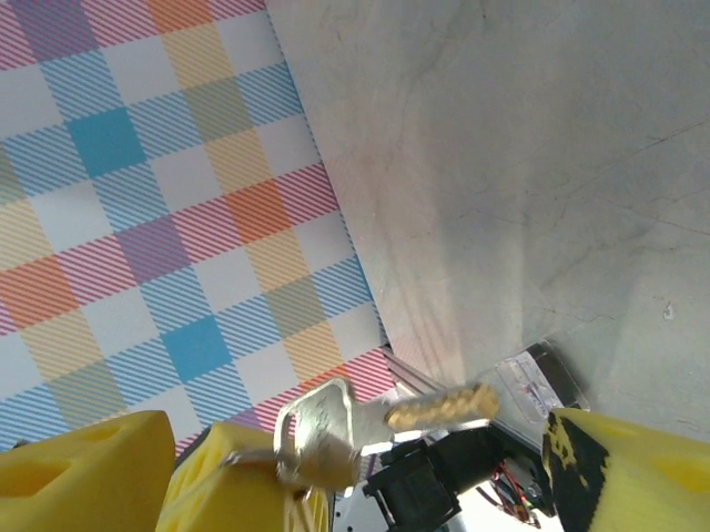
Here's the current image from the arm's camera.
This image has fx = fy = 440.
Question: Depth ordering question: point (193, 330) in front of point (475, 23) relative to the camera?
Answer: no

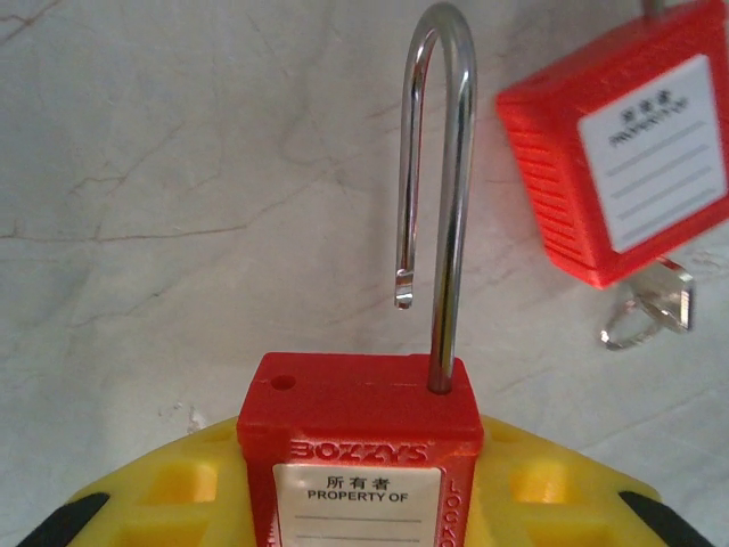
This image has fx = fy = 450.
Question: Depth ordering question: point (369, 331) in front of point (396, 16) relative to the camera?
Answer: no

